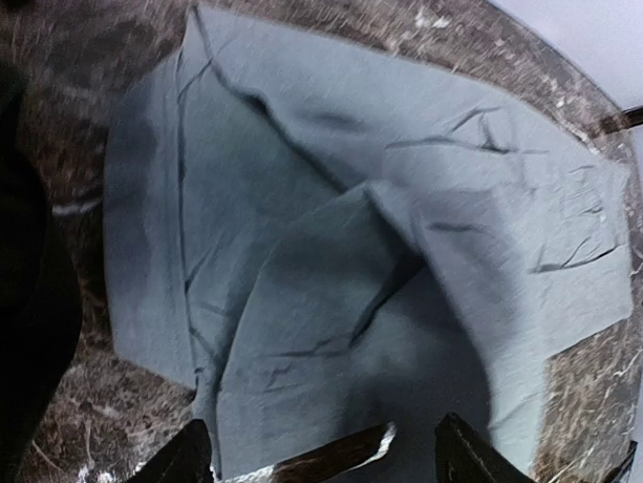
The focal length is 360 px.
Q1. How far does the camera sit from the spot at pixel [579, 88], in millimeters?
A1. Depth: 419 millimeters.

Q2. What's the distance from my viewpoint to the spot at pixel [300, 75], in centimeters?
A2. The depth is 22.1 centimeters.

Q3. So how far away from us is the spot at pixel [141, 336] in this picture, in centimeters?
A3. Its depth is about 16.2 centimeters.

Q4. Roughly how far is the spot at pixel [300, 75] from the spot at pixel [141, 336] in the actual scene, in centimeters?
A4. I get 18.5 centimeters.

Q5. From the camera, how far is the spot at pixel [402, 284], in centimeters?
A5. Estimated at 21.3 centimeters.

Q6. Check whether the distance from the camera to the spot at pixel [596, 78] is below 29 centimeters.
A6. No

